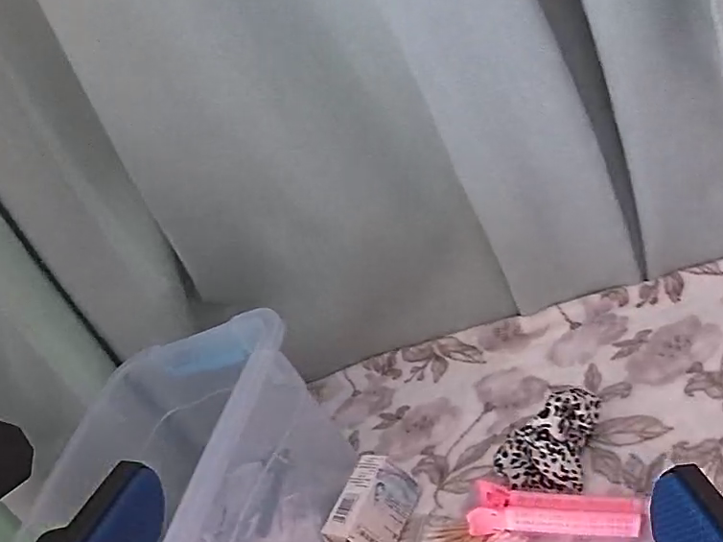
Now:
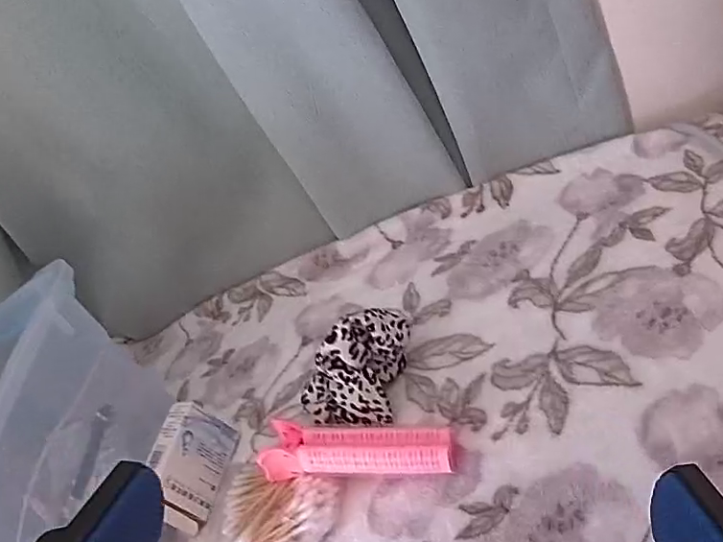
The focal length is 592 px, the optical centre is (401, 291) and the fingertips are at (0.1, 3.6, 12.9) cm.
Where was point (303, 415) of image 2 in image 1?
[496, 477]
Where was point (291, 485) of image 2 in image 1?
[488, 540]
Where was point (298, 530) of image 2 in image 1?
out of view
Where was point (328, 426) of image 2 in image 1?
[526, 490]
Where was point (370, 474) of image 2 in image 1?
[565, 535]
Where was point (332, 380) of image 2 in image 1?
[536, 449]
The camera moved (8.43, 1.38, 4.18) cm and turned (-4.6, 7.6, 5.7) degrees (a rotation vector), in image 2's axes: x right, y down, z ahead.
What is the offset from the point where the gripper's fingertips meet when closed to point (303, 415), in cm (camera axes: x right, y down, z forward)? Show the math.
Match in image 1: (496, 477)
Lens distortion: small
Corrected for the turn = (496, 477) rotated by (4.6, -7.6, -5.7) degrees = (431, 418)
Shift in x = 431 - 303 = 128 px
Pixels from centre = 431 - 401 = 30 px
Depth = (focal length * move right - pixels from centre * move ahead) / shift = (592 * 8.43 - 30 * 4.18) / 128 = (4990.56 - 125.4) / 128 = 4865.16 / 128 = 38.0 cm
Right of the camera ~ -6.4 cm
Down from the camera ~ 8.2 cm
Offset = (right, down, depth) - fingertips = (-6.4, 8.2, 38.0) - (0.1, 3.6, 12.9) = (-6.5, 4.6, 25.1) cm
If I closed now, would that point be between the fingertips? no
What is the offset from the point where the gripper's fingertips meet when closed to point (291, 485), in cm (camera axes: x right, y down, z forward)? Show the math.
Match in image 1: (488, 540)
Lens distortion: too large to triangulate
Estimated depth ~ 31.9 cm
Right of the camera ~ -6.3 cm
Down from the camera ~ 11.0 cm
Offset = (right, down, depth) - fingertips = (-6.3, 11.0, 31.9) - (0.1, 3.6, 12.9) = (-6.4, 7.4, 19.0) cm
If I closed now, would that point be between the fingertips? no
